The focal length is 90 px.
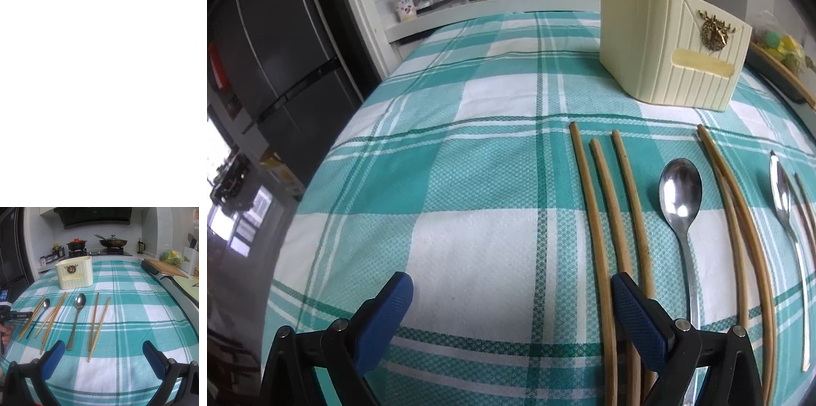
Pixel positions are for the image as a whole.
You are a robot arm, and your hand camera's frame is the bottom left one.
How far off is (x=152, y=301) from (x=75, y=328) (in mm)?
279

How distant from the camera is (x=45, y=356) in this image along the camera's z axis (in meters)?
0.07

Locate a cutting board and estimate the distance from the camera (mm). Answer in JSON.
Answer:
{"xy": [164, 268], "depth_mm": 407}

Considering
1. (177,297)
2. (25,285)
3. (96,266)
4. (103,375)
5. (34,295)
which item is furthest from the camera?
(25,285)

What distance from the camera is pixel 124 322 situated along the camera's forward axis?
244 mm

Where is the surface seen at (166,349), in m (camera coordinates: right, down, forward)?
(0.155, 0.097, 0.161)

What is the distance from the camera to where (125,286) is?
39.5cm

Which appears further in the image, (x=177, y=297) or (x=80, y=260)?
(x=80, y=260)

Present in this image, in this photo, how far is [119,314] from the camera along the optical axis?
0.882ft

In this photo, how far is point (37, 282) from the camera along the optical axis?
580 mm

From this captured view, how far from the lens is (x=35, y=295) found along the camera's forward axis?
0.41 metres

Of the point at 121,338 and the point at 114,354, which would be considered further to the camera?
the point at 121,338

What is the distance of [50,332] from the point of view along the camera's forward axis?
0.755ft

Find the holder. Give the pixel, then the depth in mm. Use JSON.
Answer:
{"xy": [75, 274], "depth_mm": 377}

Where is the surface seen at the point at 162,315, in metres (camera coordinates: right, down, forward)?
(0.198, 0.025, 0.247)

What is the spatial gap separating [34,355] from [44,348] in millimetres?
37

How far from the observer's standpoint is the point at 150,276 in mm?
510

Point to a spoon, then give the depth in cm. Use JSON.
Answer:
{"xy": [78, 312], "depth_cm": 28.5}

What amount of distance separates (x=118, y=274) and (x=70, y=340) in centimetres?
44.8

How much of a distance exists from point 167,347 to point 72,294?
0.38 metres
